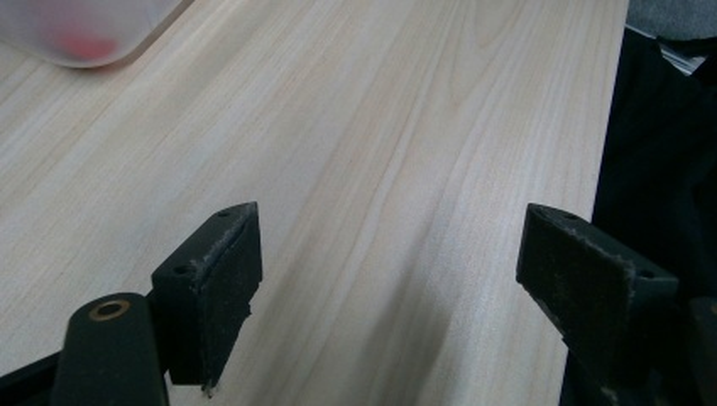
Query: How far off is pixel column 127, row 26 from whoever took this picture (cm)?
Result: 13.1 cm
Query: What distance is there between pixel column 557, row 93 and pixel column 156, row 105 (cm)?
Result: 17.5 cm
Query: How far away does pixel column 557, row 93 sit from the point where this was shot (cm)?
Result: 17.1 cm
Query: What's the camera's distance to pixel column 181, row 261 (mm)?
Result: 67 mm
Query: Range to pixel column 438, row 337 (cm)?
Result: 12.4 cm
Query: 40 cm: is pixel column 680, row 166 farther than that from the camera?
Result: no
